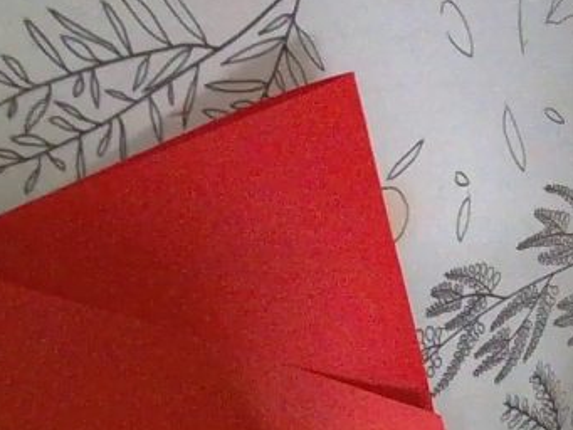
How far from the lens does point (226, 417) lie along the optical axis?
0.264ft

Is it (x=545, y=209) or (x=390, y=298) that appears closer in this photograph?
(x=390, y=298)

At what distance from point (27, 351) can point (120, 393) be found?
0.46 inches

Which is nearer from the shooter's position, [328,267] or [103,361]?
[103,361]

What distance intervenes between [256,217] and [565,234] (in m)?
0.08

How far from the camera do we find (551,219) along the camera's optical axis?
133mm

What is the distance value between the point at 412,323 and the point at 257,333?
0.099ft

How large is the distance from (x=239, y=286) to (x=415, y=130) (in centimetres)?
4.3

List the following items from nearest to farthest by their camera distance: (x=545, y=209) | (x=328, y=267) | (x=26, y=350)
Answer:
(x=26, y=350), (x=328, y=267), (x=545, y=209)

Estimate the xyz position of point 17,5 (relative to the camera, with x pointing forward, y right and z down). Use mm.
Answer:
(69, -28, -22)

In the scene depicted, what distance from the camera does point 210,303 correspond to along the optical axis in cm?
7.9

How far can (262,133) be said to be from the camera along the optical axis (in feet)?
0.28

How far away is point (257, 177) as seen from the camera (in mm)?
83

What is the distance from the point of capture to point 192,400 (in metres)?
0.08

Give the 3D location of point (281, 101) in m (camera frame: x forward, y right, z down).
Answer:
(0.088, -0.001, -0.015)

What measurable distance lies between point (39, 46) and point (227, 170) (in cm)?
2.5

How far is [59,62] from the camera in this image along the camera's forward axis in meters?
0.07

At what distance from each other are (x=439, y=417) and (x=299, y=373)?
3.5cm

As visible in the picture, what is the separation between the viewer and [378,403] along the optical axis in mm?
99

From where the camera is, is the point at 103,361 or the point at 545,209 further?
the point at 545,209

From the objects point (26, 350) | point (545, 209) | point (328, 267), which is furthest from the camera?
point (545, 209)

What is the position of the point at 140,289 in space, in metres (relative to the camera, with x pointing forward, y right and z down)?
(0.074, -0.017, 0.009)

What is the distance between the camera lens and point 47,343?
0.217ft
